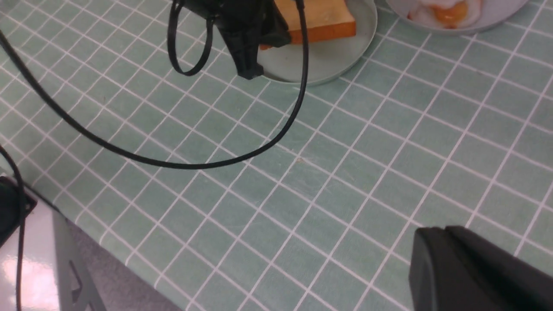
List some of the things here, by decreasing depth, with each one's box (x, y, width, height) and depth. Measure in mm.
white plate: [257, 0, 120, 85]; 510 mm
orange food piece: [430, 1, 38, 24]; 490 mm
bread slice: [275, 0, 81, 44]; 474 mm

